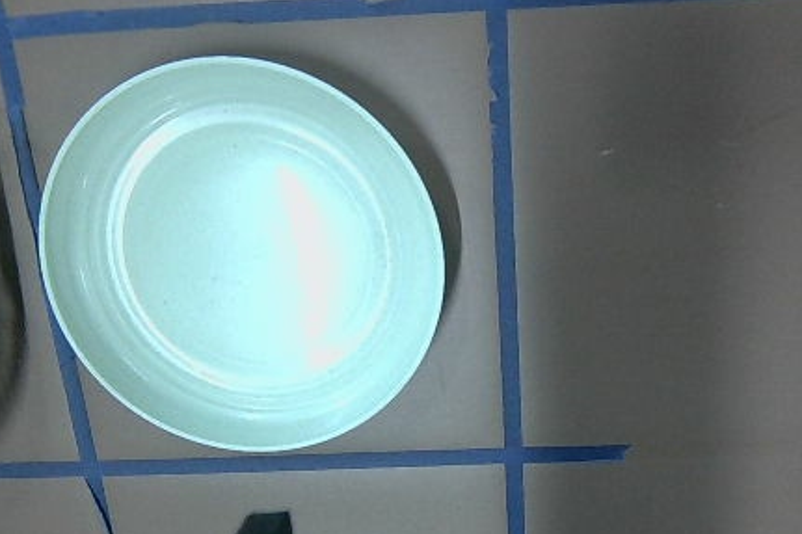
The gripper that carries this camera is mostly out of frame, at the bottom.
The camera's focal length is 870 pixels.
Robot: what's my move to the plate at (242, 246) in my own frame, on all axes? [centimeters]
left 14.4 centimeters, then up 1.6 centimeters, then forward 28.8 centimeters
